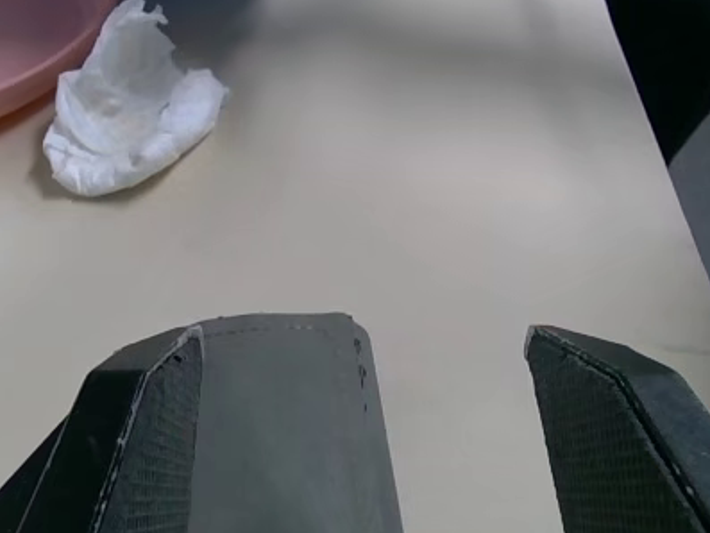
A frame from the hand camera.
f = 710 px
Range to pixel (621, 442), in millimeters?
Approx. 75 millimeters.
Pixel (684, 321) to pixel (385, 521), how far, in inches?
Approx. 5.2 inches.
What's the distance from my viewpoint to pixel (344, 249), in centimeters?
Approx. 24.9 centimeters.
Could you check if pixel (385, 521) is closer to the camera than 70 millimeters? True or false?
False.
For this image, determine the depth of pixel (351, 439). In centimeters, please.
Approx. 17.4 centimeters.
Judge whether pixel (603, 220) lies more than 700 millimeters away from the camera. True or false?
False.
